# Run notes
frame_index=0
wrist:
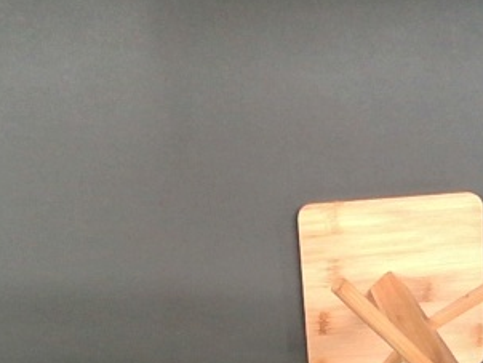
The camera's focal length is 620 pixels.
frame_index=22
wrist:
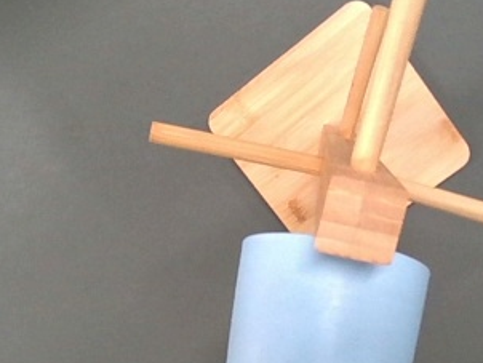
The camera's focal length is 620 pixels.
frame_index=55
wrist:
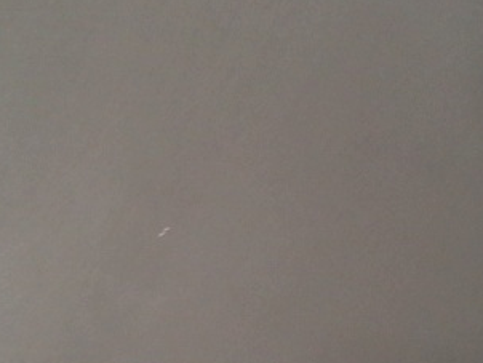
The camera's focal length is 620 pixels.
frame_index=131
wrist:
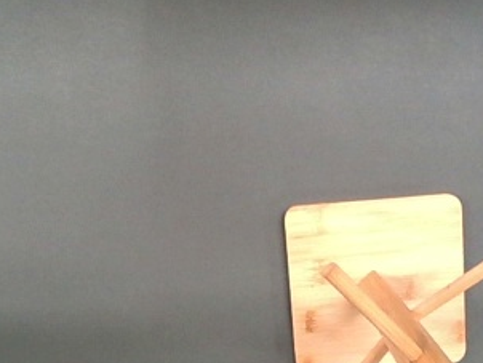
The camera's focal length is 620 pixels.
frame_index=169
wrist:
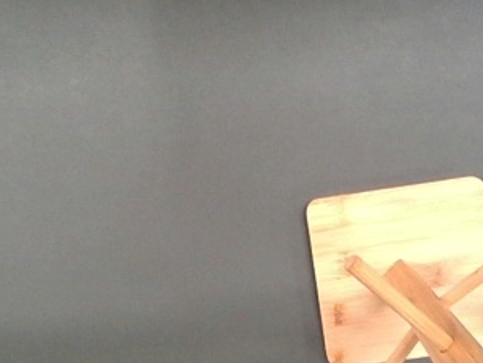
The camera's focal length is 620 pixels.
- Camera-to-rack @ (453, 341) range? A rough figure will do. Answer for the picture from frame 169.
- Approximately 334 mm.
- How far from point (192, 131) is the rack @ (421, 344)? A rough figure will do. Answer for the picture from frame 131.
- Approximately 296 mm.
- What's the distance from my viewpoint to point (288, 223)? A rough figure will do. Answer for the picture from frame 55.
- Approximately 498 mm.
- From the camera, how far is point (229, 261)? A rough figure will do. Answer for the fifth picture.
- Approximately 570 mm.
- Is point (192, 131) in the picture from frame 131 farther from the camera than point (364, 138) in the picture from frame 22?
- Yep.
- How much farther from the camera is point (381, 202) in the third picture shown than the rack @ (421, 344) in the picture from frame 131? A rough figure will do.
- 136 mm.
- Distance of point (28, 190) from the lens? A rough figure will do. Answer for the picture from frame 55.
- Approximately 507 mm.
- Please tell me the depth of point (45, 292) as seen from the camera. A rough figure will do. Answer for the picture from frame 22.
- Approximately 572 mm.
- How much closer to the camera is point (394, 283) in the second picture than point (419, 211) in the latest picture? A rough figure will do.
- 339 mm.
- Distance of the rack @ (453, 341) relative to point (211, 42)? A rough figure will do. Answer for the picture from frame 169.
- Approximately 340 mm.
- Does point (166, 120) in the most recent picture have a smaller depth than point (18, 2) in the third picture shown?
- Nope.
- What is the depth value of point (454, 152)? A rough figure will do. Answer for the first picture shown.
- Approximately 533 mm.
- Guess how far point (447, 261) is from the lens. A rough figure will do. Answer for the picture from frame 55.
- Approximately 494 mm.
